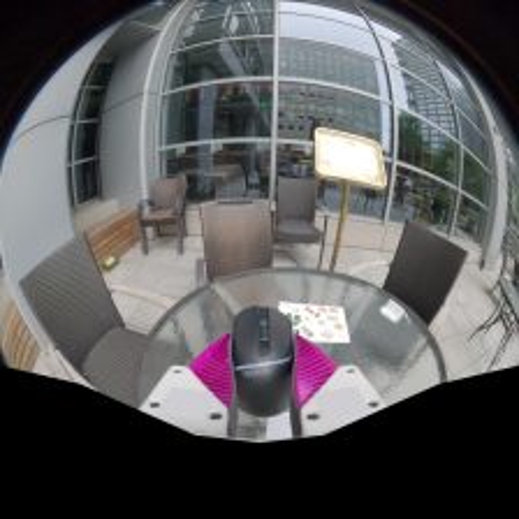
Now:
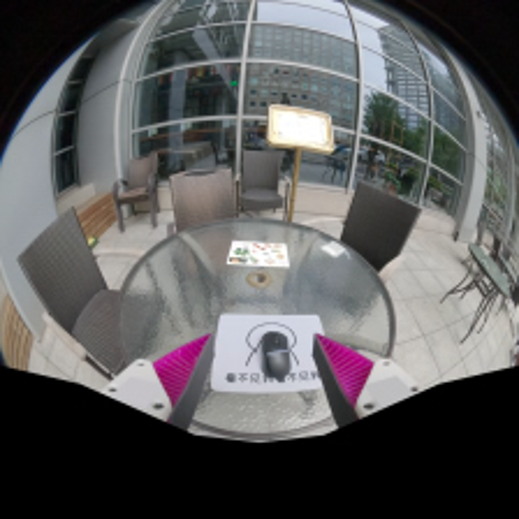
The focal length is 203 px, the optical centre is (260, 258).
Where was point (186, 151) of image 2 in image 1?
[217, 174]
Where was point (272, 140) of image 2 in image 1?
[320, 170]
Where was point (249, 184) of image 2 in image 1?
[284, 214]
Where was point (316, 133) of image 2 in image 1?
[366, 164]
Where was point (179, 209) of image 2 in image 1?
[210, 243]
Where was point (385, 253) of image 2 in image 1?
[432, 302]
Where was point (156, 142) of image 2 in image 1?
[184, 162]
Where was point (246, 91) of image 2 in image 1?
[280, 112]
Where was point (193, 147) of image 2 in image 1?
[224, 169]
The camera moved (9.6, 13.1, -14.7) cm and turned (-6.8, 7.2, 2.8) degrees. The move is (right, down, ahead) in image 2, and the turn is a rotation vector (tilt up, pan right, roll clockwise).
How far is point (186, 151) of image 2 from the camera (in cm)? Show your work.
Same point in image 1: (217, 174)
Lens distortion: too large to triangulate
Depth ~ 269.6 cm
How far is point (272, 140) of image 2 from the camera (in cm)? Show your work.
Same point in image 1: (320, 170)
Lens distortion: too large to triangulate
Depth ~ 106.8 cm
